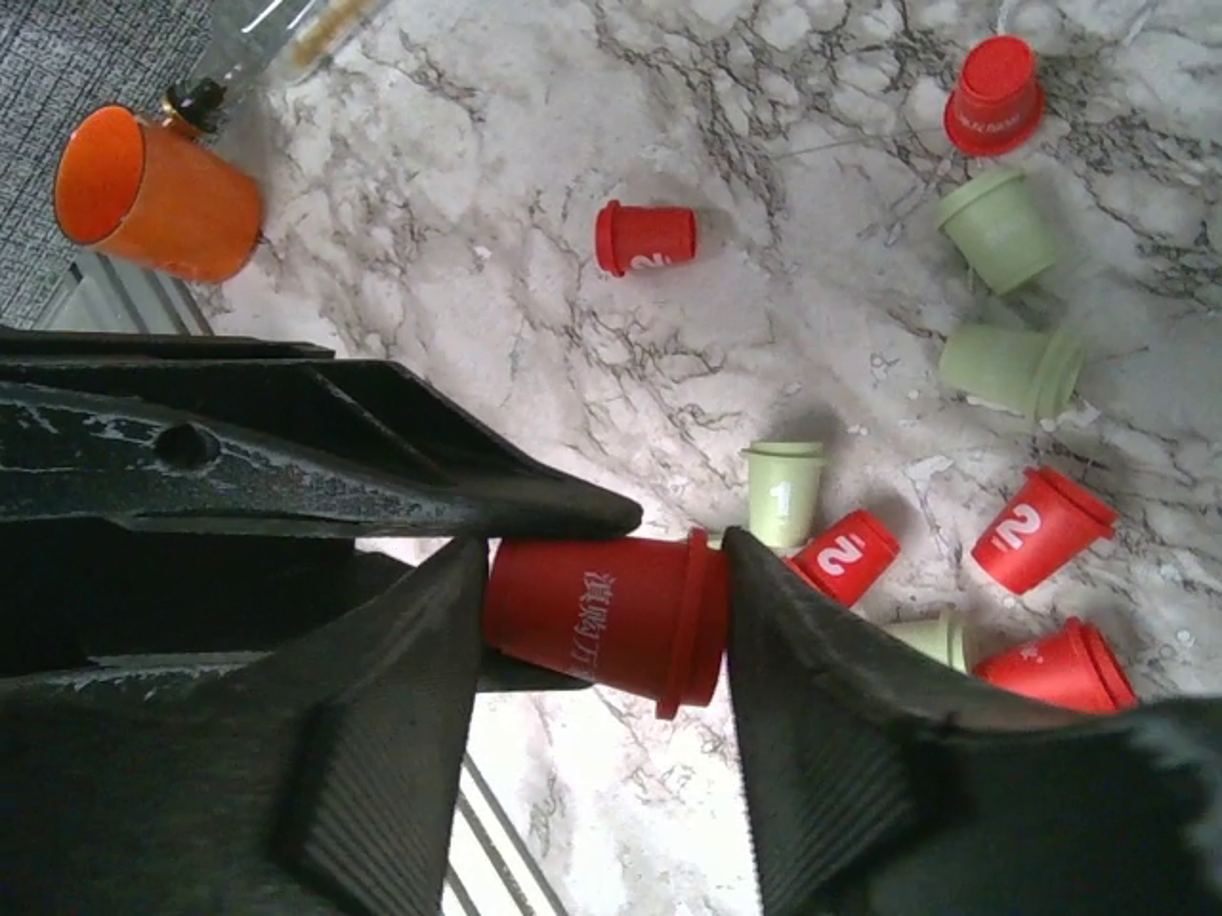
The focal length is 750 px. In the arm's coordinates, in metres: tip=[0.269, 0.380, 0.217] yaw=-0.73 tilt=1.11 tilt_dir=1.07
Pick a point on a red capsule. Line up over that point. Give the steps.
Red capsule: pixel (608, 613)
Spot straight below the gripper: (586, 553)
Error right in the picture ≈ 0.009 m
Error up in the picture ≈ -0.012 m
Picture right, in the arm's axes = (cos(yaw), sin(yaw)) = (cos(-0.73), sin(-0.73)) = (0.745, -0.667)
Picture up, in the arm's axes = (-sin(yaw), cos(yaw)) = (0.667, 0.745)
Move = error right × picture right + error up × picture up = 0.009 × (0.745, -0.667) + (-0.012) × (0.667, 0.745) = (-0.001, -0.015) m
Goal = tip + move = (0.269, 0.380) + (-0.001, -0.015) = (0.268, 0.365) m
Length of the move = √((-0.001)² + (-0.015)²) = 0.015 m
Already lined up (within 0.02 m)? 0.015 < 0.02, so yes
